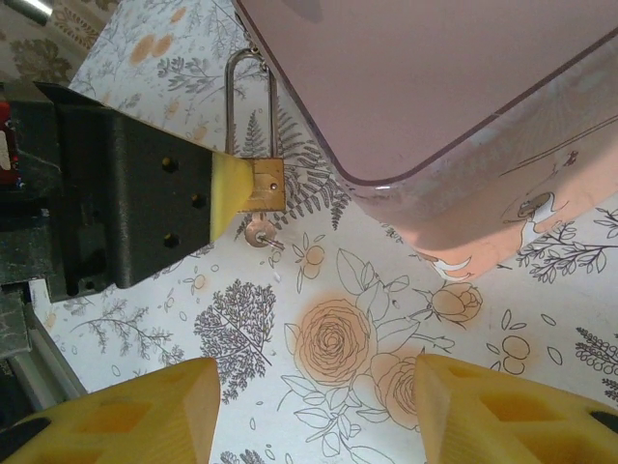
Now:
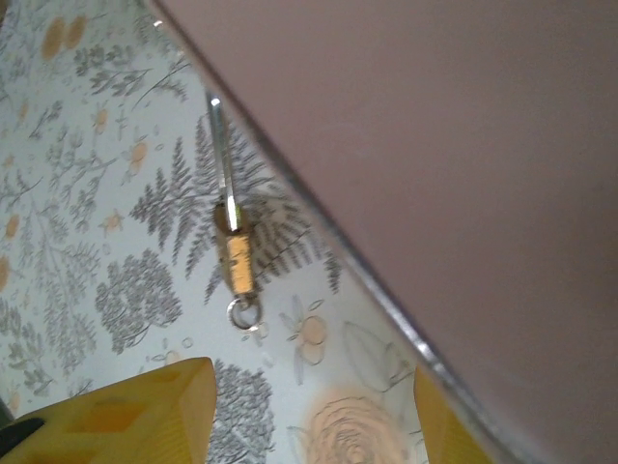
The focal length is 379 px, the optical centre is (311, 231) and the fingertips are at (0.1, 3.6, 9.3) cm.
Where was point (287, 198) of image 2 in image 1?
[310, 167]
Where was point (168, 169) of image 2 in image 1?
[222, 145]
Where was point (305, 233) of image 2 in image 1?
[319, 190]
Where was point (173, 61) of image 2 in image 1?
[240, 71]
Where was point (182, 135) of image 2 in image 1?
[237, 123]
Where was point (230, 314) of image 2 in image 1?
[253, 244]
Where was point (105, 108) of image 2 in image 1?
[177, 101]
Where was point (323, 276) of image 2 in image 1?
[328, 219]
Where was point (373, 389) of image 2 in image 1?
[351, 293]
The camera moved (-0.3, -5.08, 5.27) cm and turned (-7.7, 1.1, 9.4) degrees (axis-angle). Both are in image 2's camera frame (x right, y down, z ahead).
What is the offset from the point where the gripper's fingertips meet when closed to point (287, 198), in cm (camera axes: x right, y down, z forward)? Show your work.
Match in image 1: (310, 167)
Lens distortion: small
With the camera's turn undone = (310, 167) rotated by (7.7, -1.1, -9.4) degrees = (288, 115)
Shift in y = 115 - 198 = -83 px
Pixels from centre = 115 - 231 = -116 px
Depth = (focal length * move down - pixels from centre * move ahead) / shift = (379 * (-5.08) - (-116) * 5.27) / (-83) = (-1925.32 - (-611.32)) / (-83) = -1314 / (-83) = 15.8 cm
Right of the camera = (x - centre x) * depth / focal length = (287 - 311) * 15.8 / 379 = -1.0 cm
Down from the camera = (y - centre y) * depth / focal length = (198 - 231) * 15.8 / 379 = -1.4 cm
Offset = (right, down, depth) - fingertips = (-1.0, -1.4, 15.8) - (0.1, 3.6, 9.3) = (-1.1, -5.0, 6.5) cm
Between the fingers? no
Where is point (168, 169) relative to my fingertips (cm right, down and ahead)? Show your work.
Match in image 1: (222, 145)
Lens distortion: small
With the camera's turn undone = (222, 145) rotated by (7.7, -1.1, -9.4) degrees = (193, 106)
Shift in y = 106 - 169 = -63 px
Pixels from centre = 106 - 231 = -125 px
Depth = (focal length * move down - pixels from centre * move ahead) / shift = (379 * (-5.08) - (-125) * 5.27) / (-63) = (-1925.32 - (-658.75)) / (-63) = -1266.57 / (-63) = 20.1 cm
Right of the camera = (x - centre x) * depth / focal length = (168 - 311) * 20.1 / 379 = -7.6 cm
Down from the camera = (y - centre y) * depth / focal length = (169 - 231) * 20.1 / 379 = -3.3 cm
Offset = (right, down, depth) - fingertips = (-7.6, -3.3, 20.1) - (0.1, 3.6, 9.3) = (-7.7, -6.9, 10.8) cm
Between the fingers? no
